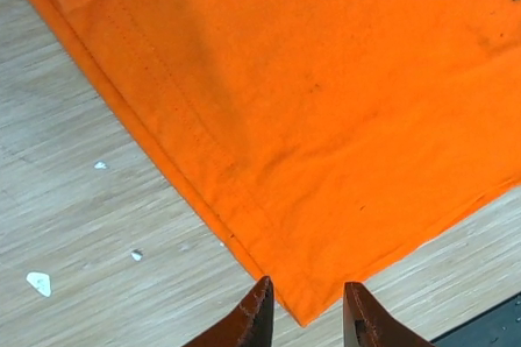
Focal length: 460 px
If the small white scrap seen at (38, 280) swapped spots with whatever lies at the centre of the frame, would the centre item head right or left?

Left.

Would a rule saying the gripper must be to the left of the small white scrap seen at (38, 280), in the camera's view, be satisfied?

No.

